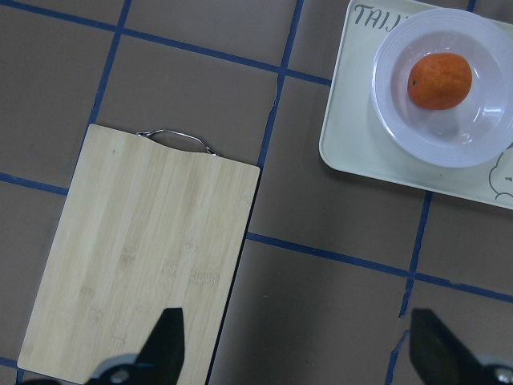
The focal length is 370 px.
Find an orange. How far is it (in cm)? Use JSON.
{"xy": [438, 81], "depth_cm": 48.2}
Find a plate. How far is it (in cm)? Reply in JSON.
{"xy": [473, 140], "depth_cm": 53.4}
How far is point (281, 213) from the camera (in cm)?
51.7
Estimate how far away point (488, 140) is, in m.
0.534
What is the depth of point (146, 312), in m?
0.490
